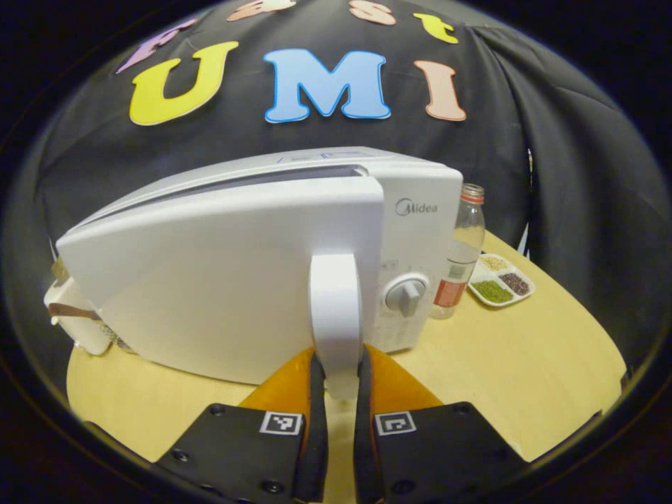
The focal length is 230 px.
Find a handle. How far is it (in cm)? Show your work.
Position in the image: (336, 310)
Endpoints: (310, 327), (360, 325)
Apparent size = √((360 − 310)² + (327 − 325)²) = 50 px
True size ≈ 2.1 cm
Depth = focal length × true size / apparent size = 230 × 2.1 / 50 = 9.7 cm
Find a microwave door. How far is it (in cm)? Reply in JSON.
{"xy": [220, 282], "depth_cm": 11.0}
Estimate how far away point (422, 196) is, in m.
0.14
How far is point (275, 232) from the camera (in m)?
0.10
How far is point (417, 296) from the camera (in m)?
0.18
